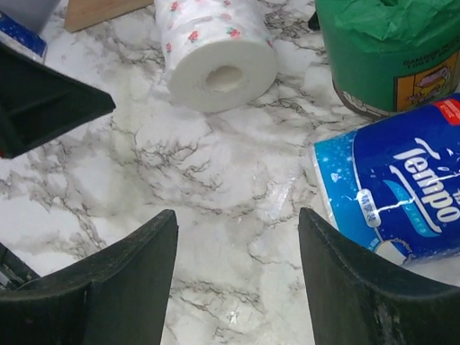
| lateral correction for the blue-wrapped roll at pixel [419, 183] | Right |
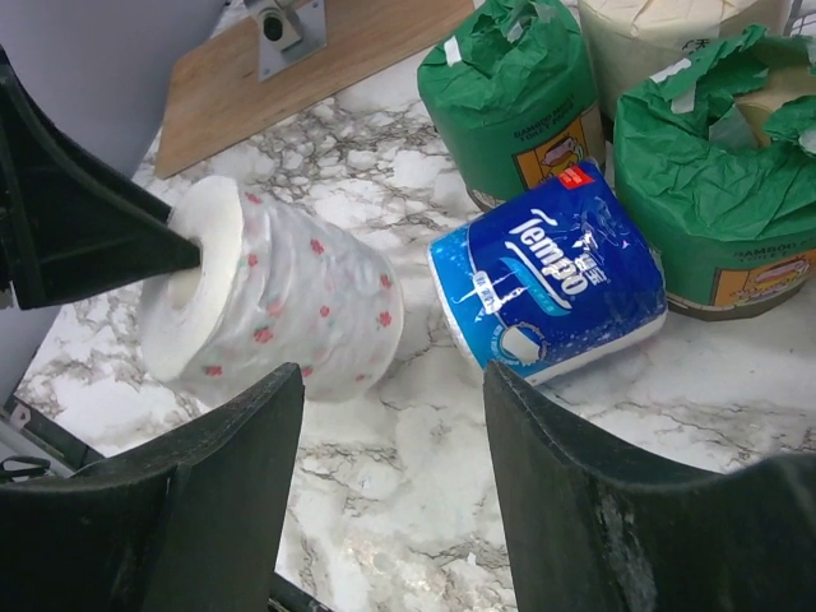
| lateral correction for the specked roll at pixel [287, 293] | Left |
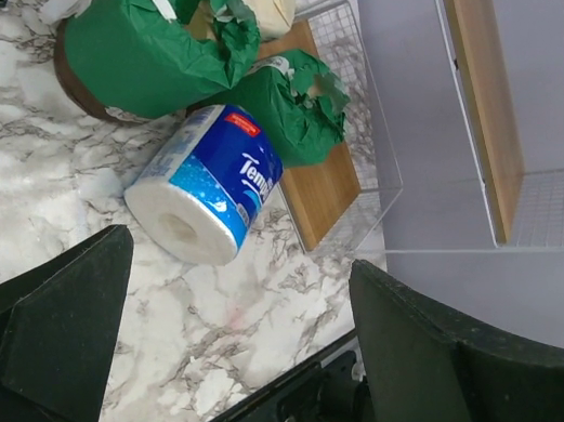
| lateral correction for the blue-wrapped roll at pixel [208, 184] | Left |
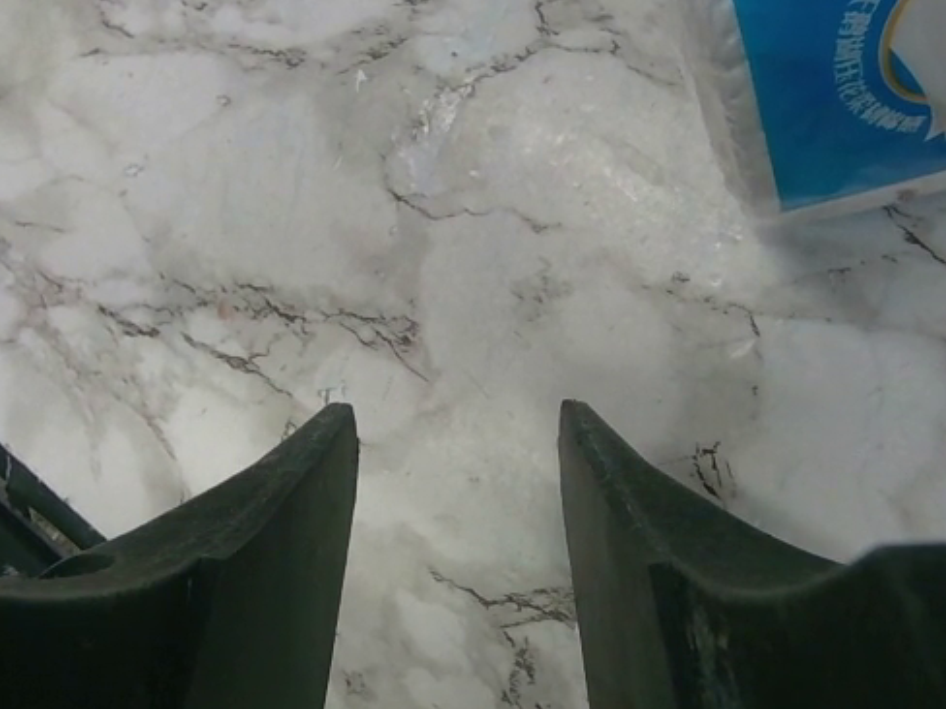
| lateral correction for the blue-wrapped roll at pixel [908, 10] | Right |
